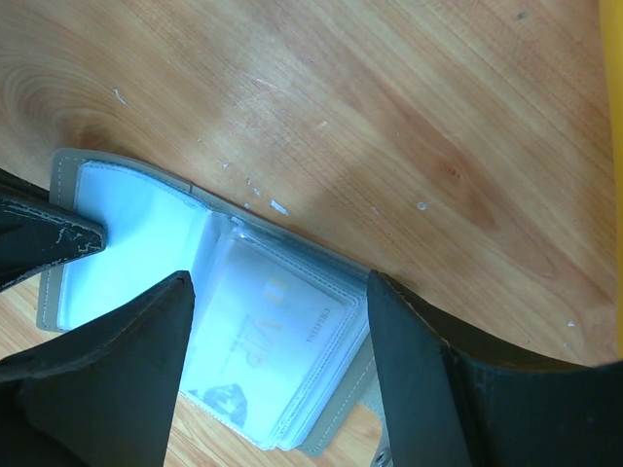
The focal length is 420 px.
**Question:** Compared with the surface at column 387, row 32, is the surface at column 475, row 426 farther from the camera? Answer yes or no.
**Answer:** No.

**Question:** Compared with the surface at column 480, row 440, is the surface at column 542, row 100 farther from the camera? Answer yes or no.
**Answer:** Yes.

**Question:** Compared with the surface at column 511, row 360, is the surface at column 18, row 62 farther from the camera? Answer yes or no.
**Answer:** Yes.

